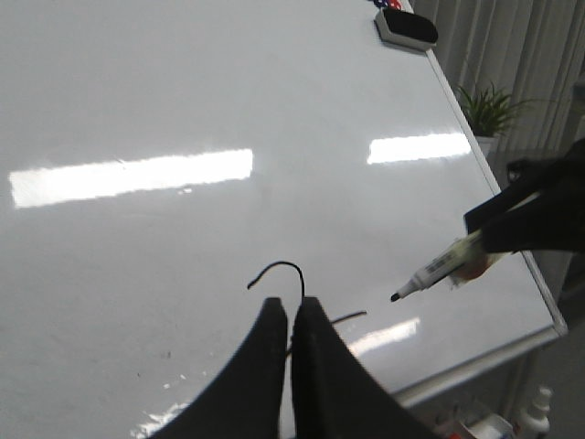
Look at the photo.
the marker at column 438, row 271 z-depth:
304 millimetres
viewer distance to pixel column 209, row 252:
417 millimetres
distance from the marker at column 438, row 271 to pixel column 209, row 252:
208 millimetres
